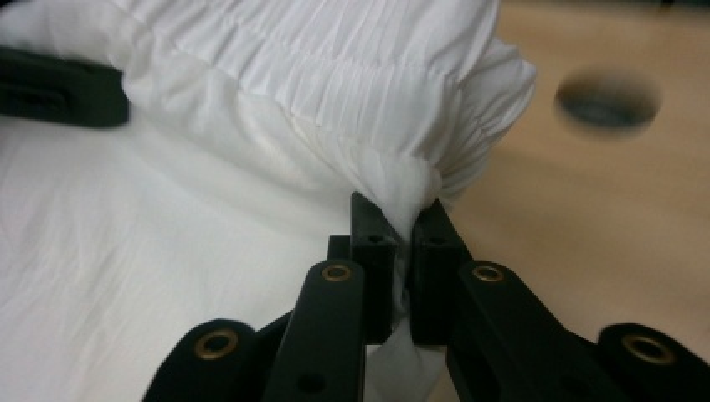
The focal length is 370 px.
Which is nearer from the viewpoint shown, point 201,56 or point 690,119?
point 201,56

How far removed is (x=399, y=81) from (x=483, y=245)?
0.360ft

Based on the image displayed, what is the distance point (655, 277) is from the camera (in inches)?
5.98

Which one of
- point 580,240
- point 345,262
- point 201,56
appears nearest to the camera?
point 345,262

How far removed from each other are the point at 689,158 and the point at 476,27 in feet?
0.526

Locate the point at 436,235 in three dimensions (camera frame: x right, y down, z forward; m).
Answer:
(0.018, 0.007, 0.078)

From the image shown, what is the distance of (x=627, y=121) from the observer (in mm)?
195

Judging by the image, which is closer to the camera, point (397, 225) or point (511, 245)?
point (397, 225)

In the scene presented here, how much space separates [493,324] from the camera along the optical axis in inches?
2.27

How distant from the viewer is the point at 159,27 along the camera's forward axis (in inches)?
4.70

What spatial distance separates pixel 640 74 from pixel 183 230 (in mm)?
257

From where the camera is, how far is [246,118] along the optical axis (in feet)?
0.382

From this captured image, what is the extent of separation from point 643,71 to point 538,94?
2.37 inches

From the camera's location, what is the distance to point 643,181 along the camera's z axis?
0.175 meters

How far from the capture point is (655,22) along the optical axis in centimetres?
22.9

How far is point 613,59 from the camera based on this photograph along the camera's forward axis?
22.0cm

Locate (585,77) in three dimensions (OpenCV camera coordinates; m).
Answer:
(0.139, -0.074, 0.217)

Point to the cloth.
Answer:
(210,243)
